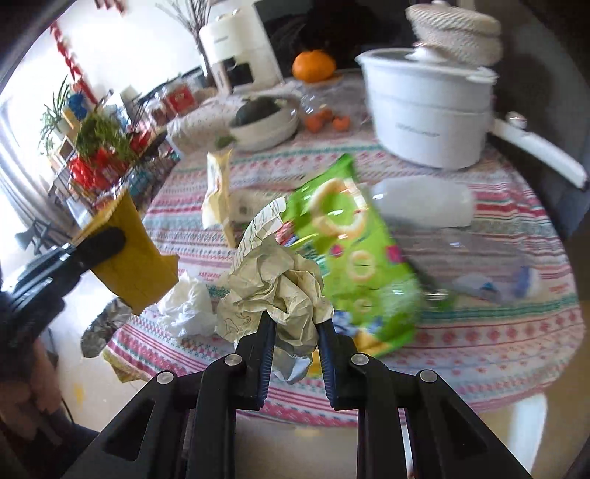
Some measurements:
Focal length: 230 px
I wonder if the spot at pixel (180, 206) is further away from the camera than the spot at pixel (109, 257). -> Yes
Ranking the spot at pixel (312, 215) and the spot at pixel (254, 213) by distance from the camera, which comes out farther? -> The spot at pixel (254, 213)
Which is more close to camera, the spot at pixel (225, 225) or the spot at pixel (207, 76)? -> The spot at pixel (225, 225)
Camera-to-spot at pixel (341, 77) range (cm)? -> 33.2 cm
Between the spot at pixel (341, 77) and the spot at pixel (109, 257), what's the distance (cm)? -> 46.6 cm
